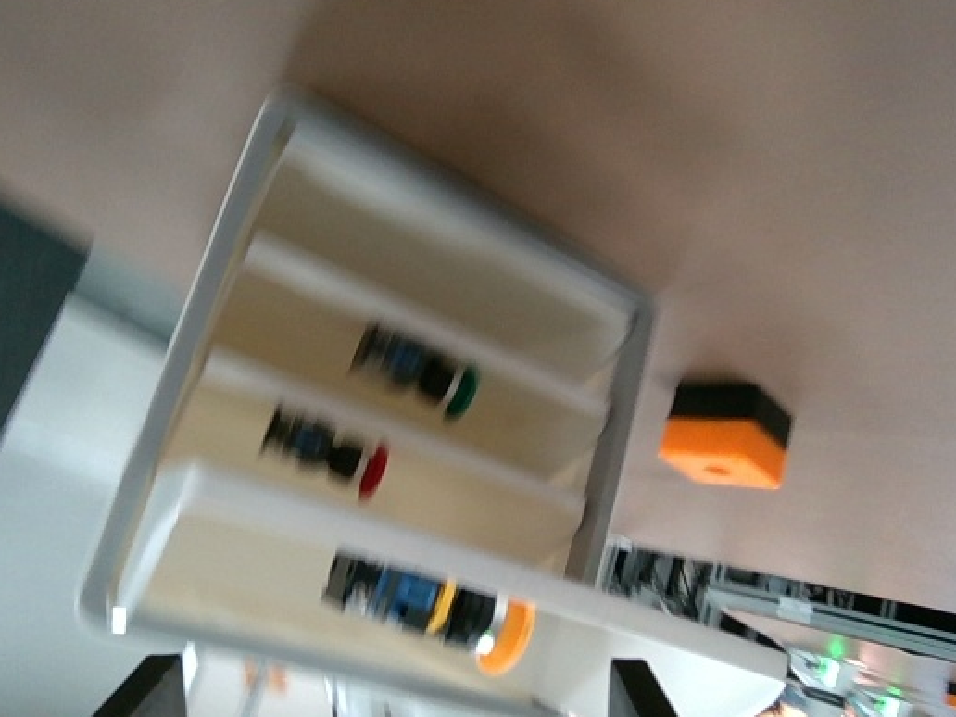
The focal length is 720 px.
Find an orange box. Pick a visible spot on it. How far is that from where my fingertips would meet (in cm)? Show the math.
Where the fingertips would meet: pixel (396, 696), depth ≈ 16.4 cm
Orange box: pixel (727, 438), depth ≈ 57.6 cm
Ahead = object depth - fingertip depth = 57.6 - 16.4 = 41.2 cm
Right of the fingertips ≈ 24.0 cm
Down from the fingertips ≈ -5.1 cm
Straight-line distance = √(ahead² + right² + down²) = √(41.2² + 24.0² + (-5.1)²) = 48.0 cm
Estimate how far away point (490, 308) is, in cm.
51.5
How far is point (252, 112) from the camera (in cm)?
42.6
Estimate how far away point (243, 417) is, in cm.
45.5
